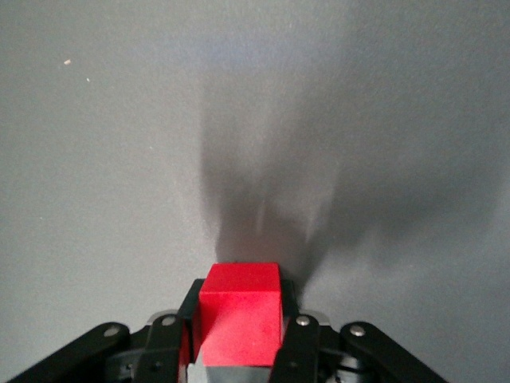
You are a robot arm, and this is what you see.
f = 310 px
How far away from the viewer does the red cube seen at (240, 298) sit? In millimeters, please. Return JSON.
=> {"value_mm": 127}
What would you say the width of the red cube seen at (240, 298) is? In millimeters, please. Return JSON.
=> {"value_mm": 34}
